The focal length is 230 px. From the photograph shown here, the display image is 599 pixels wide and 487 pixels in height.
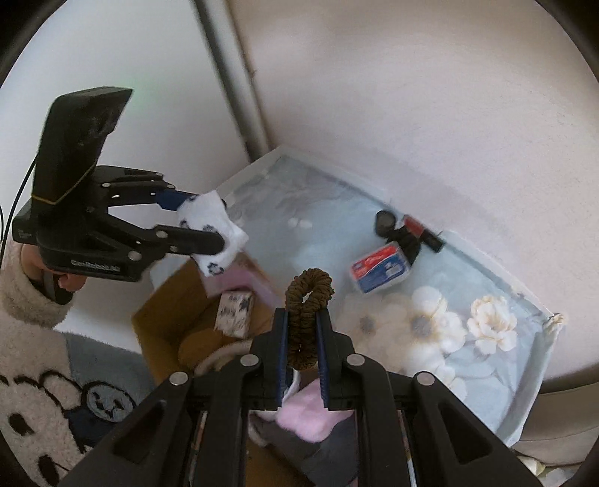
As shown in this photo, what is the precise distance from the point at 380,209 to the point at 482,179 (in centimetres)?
18.4

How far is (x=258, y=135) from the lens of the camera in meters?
0.501

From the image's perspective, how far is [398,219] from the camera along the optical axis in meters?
0.347

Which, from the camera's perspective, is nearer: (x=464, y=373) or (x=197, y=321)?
(x=464, y=373)

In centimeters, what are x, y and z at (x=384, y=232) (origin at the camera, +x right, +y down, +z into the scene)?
(13.2, -3.2, 32.9)

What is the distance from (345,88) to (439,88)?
15.7 cm

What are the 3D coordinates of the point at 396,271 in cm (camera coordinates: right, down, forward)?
(12.7, 2.3, 27.6)

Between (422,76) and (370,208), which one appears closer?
(422,76)

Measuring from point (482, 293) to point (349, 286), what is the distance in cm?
21.9

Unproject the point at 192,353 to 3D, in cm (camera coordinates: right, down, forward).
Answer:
(-14.3, 13.7, 27.2)

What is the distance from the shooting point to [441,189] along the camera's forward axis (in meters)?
0.291

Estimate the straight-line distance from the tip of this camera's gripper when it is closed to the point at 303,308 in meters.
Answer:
0.020

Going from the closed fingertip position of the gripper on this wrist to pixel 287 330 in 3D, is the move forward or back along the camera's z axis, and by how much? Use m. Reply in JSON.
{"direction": "back", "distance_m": 0.029}

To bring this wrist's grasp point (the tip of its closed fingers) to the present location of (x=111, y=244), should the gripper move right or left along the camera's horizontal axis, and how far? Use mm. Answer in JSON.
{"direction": "left", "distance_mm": 122}

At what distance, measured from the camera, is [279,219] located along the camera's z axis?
39.4 cm

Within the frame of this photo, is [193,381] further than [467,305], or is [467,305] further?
[467,305]

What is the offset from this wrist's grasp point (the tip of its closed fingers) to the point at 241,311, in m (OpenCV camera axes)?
(-0.075, 0.041, 0.163)

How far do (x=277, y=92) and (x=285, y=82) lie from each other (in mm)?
38

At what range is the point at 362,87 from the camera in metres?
0.281

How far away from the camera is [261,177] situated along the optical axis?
1.511 ft

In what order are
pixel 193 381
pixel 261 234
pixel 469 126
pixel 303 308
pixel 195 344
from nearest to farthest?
1. pixel 193 381
2. pixel 303 308
3. pixel 469 126
4. pixel 195 344
5. pixel 261 234

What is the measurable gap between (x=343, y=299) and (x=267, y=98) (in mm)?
440

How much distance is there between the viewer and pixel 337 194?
0.402 metres

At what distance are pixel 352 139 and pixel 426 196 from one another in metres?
0.166

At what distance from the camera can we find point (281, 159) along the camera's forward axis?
1.583ft

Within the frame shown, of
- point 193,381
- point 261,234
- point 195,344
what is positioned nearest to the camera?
point 193,381

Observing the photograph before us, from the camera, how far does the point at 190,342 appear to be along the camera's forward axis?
0.280 metres
